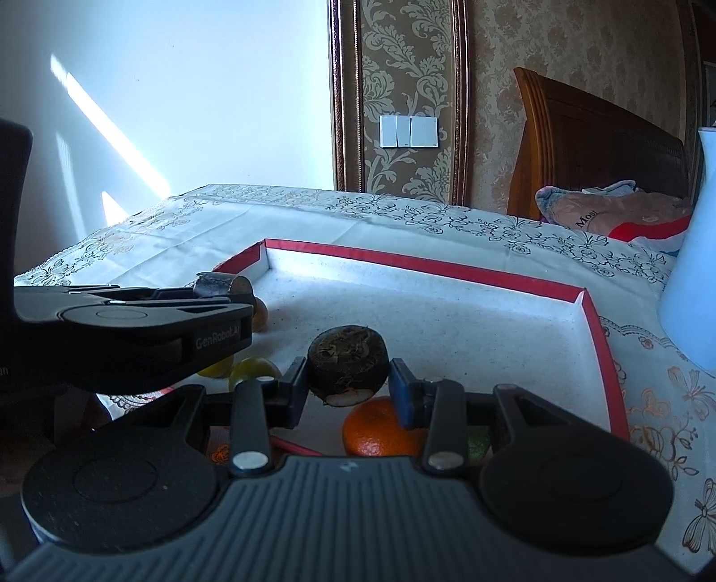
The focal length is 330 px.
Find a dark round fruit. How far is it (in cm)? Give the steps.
Position in the image: (347, 353)
Edges: (346, 325), (349, 406)
Size in the image = √((349 - 346)² + (406 - 325)²) = 81 px
Real size ≈ 3.6 cm
Distance = focal length × real size / size in the image = 330 × 3.6 / 81 = 14.7 cm
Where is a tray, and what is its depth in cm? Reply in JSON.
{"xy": [424, 263], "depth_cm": 28.7}
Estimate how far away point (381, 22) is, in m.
0.683
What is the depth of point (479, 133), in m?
0.957
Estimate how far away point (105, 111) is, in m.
0.664
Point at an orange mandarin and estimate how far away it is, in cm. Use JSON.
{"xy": [380, 433], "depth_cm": 14.3}
